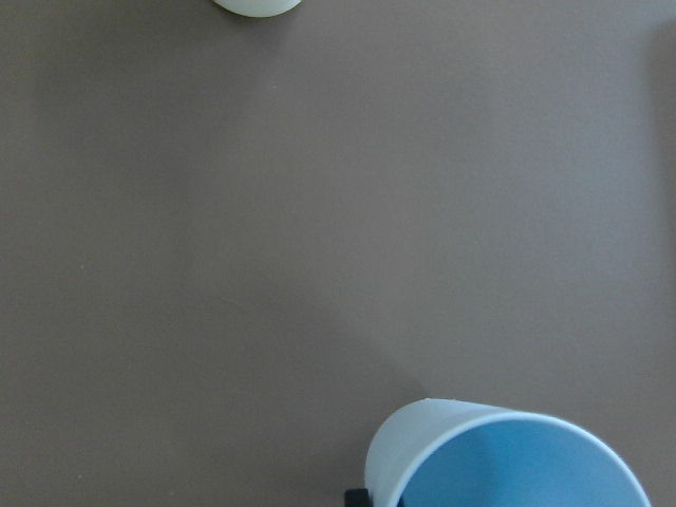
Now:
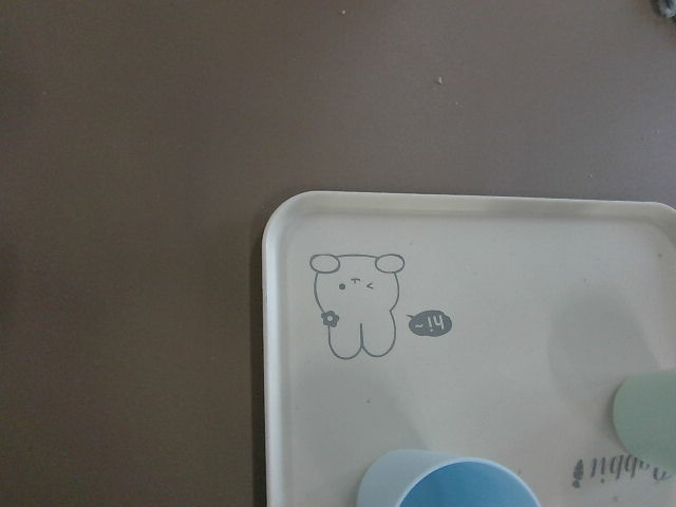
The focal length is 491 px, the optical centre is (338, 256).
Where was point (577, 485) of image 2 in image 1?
out of view
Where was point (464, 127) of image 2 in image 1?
out of view
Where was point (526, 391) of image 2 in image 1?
out of view
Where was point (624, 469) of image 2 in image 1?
out of view
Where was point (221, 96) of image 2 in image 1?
out of view
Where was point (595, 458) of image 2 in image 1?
out of view
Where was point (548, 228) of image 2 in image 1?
out of view
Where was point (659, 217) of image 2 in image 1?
out of view
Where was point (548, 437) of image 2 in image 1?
out of view
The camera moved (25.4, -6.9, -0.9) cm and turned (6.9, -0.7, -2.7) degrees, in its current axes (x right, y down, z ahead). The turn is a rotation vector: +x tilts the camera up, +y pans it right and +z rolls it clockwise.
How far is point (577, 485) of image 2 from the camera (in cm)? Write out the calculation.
Same point in image 1: out of view, so can't triangulate
Estimated depth ≈ 30.6 cm
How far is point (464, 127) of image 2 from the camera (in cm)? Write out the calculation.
Same point in image 1: out of view, so can't triangulate
Estimated depth ≈ 34.1 cm
